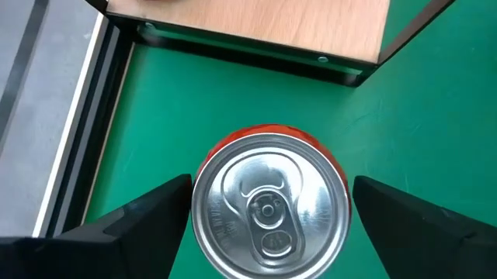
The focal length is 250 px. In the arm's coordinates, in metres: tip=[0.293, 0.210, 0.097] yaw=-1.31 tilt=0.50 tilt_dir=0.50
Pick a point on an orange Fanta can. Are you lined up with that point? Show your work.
Orange Fanta can: pixel (269, 204)
Spot straight below the gripper: (273, 185)
Offset right in the picture ≈ 0.000 m
Offset up in the picture ≈ -0.005 m
Picture right, in the arm's axes = (cos(yaw), sin(yaw)) = (cos(-1.31), sin(-1.31)) = (0.258, -0.966)
Picture up, in the arm's axes = (-sin(yaw), cos(yaw)) = (0.966, 0.258)
Move = offset right × picture right + offset up × picture up = 0.000 × (0.258, -0.966) + (-0.005) × (0.966, 0.258) = (-0.005, -0.001) m
Goal = tip + move = (0.293, 0.210) + (-0.005, -0.001) = (0.288, 0.209) m
Length of the move = √((-0.005)² + (-0.001)²) = 0.005 m
Lined up (within 0.02 m)? 0.005 < 0.02, so yes
